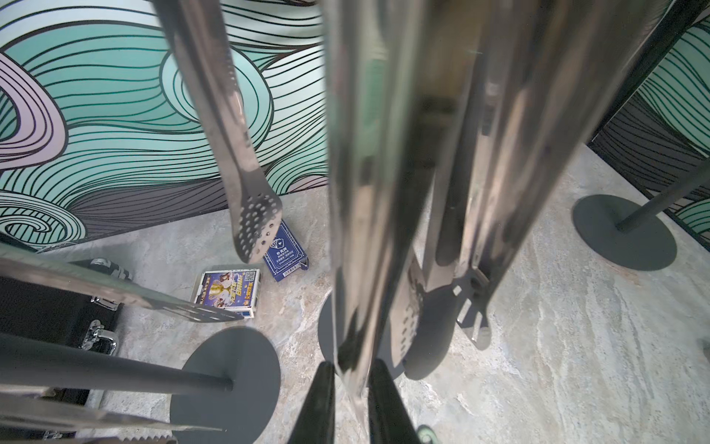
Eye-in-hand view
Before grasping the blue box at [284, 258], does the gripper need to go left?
Yep
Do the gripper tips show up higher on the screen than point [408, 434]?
Yep.
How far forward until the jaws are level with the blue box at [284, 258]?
Around 0.276 meters forward.
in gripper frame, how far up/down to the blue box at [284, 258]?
Move the gripper 0.136 meters down.
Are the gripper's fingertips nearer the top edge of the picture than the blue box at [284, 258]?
Nope.
